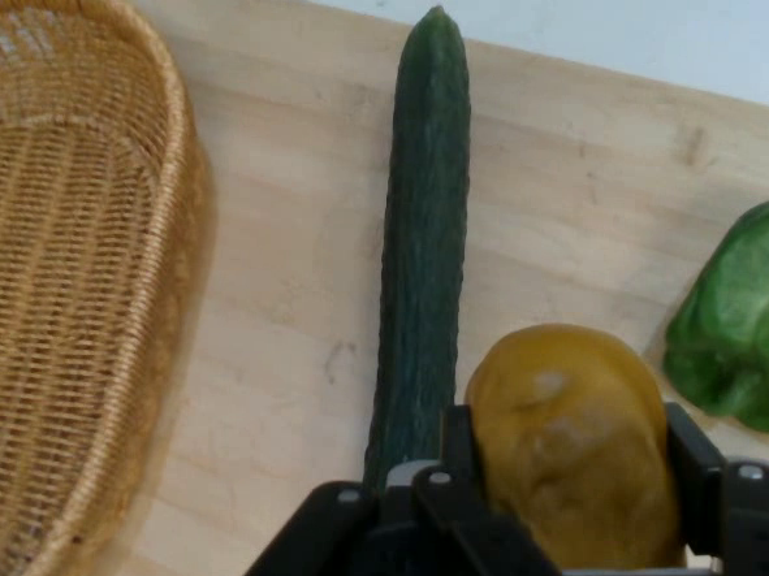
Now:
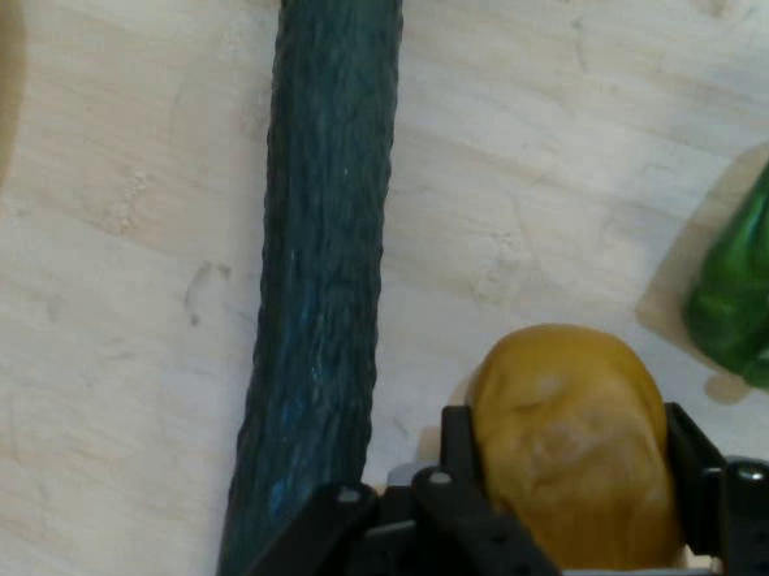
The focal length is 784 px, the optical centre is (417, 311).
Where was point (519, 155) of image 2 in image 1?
[551, 264]
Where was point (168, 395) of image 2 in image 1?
[316, 431]
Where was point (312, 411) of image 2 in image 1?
[414, 433]
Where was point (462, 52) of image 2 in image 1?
[511, 196]
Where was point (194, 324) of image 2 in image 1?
[331, 383]
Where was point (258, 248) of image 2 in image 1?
[374, 332]
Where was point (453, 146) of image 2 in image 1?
[505, 259]
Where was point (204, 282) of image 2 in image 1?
[338, 355]
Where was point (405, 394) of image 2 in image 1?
hidden
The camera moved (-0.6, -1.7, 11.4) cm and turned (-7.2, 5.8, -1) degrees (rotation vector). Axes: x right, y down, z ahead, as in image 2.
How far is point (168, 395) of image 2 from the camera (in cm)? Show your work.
Match in image 1: (316, 431)
Lens distortion: small
Without the rotation = (316, 431) rotated by (7.2, -5.8, 1) degrees = (234, 330)
Shift in x = 234 - 168 = 66 px
Pixels from centre = 234 - 417 = -183 px
Depth = (focal length * move right - pixels from centre * move ahead) / shift = (784 * (-0.6) - (-183) * 11.4) / 66 = (-470.4 - (-2086.2)) / 66 = 1615.8 / 66 = 24.5 cm
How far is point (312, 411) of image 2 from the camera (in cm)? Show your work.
Match in image 1: (414, 433)
Lens distortion: small
Without the rotation = (414, 433) rotated by (7.2, -5.8, 1) degrees = (333, 333)
Shift in y = 333 - 411 = -78 px
Pixels from centre = 333 - 311 = 22 px
Depth = (focal length * move down - pixels from centre * move ahead) / shift = (784 * (-1.7) - 22 * 11.4) / (-78) = (-1332.8 - 250.8) / (-78) = -1583.6 / (-78) = 20.3 cm
